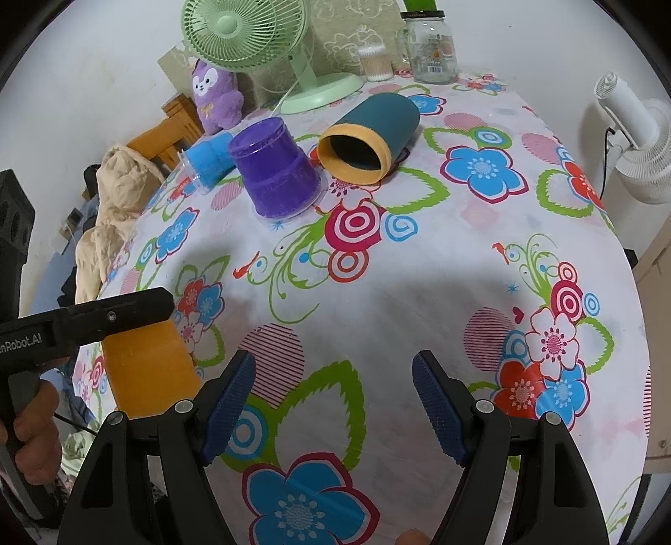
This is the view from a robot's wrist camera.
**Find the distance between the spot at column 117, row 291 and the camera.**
0.303 m.

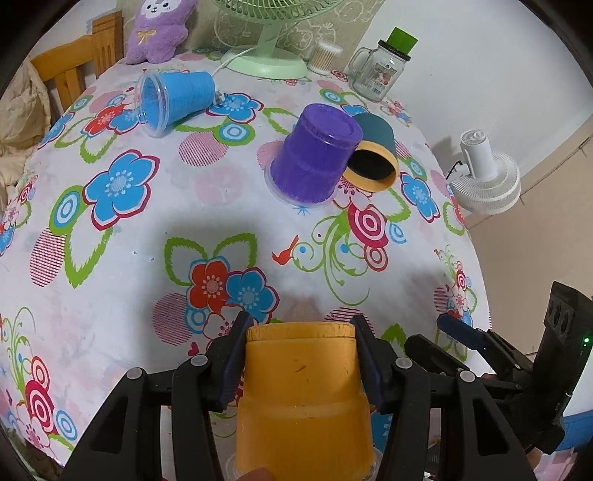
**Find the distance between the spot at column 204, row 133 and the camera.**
0.212 m.

